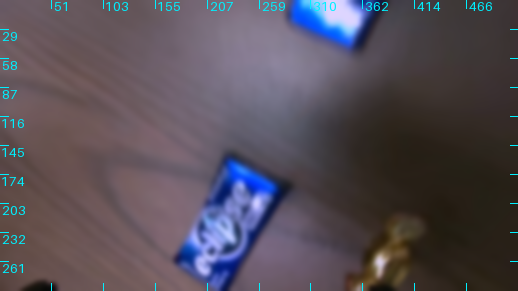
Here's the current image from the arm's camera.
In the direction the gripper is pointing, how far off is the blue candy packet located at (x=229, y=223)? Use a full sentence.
Counting only the direction the gripper points, the blue candy packet located at (x=229, y=223) is ahead of the jaw tips by 77 millimetres.
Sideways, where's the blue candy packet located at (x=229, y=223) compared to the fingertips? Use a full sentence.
The left-right offset of the blue candy packet located at (x=229, y=223) with respect to the end effector is 6 millimetres right.
